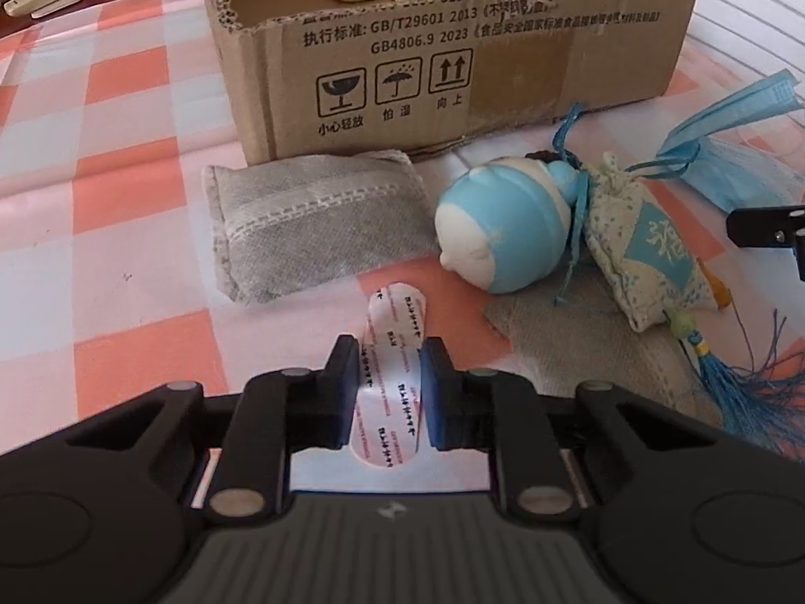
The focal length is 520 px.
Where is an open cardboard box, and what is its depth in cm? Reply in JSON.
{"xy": [454, 48], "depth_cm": 20.5}
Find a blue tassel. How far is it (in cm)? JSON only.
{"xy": [760, 395], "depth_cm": 15.3}
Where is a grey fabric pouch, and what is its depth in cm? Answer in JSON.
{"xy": [313, 219], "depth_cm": 18.6}
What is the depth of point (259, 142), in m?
0.199
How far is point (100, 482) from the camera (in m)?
0.057
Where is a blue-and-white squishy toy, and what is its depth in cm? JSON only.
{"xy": [503, 231], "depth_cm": 16.3}
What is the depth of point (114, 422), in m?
0.076
